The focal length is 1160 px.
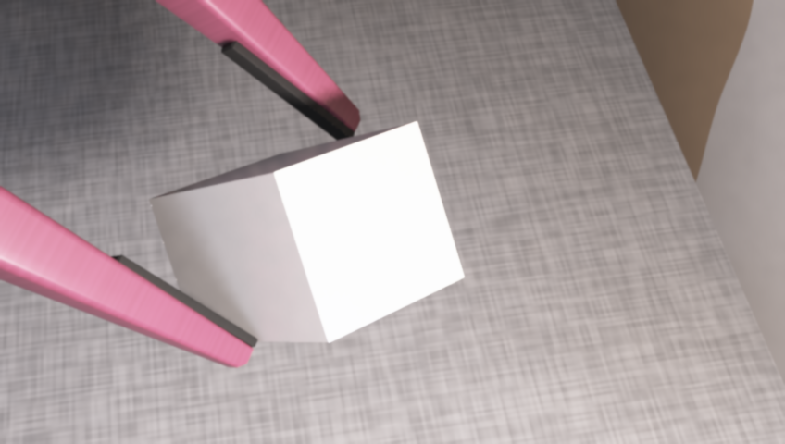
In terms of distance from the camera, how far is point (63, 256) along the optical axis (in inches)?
8.92

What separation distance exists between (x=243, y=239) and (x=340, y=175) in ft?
0.086

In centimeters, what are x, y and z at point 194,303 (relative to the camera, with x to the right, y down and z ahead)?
(-4.2, 1.8, 24.8)

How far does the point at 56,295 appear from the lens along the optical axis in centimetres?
23.1

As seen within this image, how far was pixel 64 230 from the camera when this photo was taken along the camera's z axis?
0.227 m

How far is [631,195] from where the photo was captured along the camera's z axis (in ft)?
1.866

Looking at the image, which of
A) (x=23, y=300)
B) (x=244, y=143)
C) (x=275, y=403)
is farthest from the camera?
(x=244, y=143)

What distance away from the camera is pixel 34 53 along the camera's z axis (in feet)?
2.055

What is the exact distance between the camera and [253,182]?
240mm

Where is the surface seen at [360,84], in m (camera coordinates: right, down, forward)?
(-0.017, -0.073, 0.614)

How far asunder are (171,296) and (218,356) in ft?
0.057

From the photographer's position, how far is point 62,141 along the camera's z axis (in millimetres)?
587

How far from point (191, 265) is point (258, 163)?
0.032 m

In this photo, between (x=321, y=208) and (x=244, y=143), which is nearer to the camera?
(x=321, y=208)

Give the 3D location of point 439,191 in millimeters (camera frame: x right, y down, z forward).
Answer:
(23, -15, 569)

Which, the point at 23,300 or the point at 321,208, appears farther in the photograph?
the point at 23,300

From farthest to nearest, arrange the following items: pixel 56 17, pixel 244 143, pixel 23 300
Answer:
pixel 56 17
pixel 244 143
pixel 23 300

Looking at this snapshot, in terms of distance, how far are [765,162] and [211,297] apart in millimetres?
304

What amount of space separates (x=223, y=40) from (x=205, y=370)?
268 millimetres

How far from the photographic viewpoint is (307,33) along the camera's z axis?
0.638 m

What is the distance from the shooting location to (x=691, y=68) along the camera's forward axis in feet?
1.838

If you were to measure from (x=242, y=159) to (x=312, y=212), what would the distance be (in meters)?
0.350
